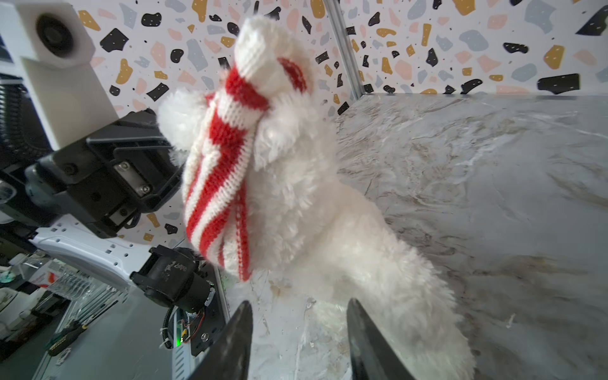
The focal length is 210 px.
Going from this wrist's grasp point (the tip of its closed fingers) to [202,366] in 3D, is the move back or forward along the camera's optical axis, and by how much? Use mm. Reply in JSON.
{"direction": "back", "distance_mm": 33}

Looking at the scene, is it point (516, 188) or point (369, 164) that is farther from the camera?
point (369, 164)

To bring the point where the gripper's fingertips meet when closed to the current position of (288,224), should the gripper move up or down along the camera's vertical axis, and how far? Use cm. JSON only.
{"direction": "up", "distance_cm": 3.2}

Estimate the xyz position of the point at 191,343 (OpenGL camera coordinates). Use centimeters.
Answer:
(-20.2, -27.5, -40.2)

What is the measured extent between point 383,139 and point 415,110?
0.13 meters

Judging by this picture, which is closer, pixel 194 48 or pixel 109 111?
pixel 109 111

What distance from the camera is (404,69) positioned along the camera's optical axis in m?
0.65

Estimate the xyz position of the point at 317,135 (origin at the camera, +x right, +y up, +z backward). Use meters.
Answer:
(0.008, 0.021, -0.092)

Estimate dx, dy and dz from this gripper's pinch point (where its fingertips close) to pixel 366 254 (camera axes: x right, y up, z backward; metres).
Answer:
(0.041, 0.013, -0.034)

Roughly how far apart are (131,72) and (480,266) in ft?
2.65

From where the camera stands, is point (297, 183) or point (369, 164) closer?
point (297, 183)

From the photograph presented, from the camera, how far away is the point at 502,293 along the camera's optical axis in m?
0.25

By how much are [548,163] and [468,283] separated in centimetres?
22.6

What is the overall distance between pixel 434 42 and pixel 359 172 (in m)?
0.37

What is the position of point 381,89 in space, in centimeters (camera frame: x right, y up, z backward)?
(29.4, 32.8, -76.5)

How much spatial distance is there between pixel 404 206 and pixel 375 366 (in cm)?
37.3

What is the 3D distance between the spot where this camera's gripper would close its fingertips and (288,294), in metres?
0.32

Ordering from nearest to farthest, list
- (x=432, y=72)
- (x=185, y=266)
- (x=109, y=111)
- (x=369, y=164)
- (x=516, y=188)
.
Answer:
(x=109, y=111)
(x=516, y=188)
(x=185, y=266)
(x=369, y=164)
(x=432, y=72)

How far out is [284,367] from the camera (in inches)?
12.09

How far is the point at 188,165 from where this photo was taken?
101mm

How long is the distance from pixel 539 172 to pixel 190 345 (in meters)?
0.65

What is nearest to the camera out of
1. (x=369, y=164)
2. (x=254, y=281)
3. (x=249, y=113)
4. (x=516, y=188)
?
(x=249, y=113)

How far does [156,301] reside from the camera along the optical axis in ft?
1.25

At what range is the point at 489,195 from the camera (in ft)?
1.09

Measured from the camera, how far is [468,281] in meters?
0.27

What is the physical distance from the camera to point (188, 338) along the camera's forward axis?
413mm

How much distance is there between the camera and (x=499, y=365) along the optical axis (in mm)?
215
